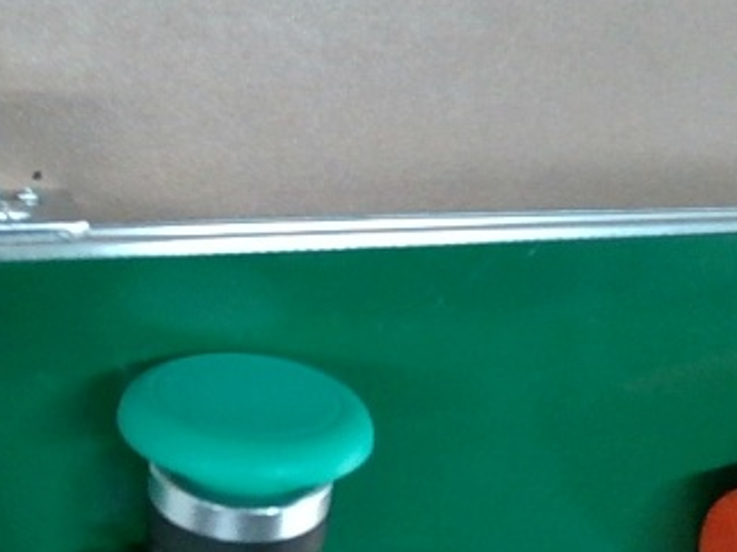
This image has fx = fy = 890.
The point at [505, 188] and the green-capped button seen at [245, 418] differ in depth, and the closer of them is the green-capped button seen at [245, 418].
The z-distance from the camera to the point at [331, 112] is 22.5cm.
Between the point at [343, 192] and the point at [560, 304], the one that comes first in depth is the point at [560, 304].
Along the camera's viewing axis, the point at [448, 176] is 24.1cm out.
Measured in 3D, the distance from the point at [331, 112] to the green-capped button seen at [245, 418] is 11.1cm.
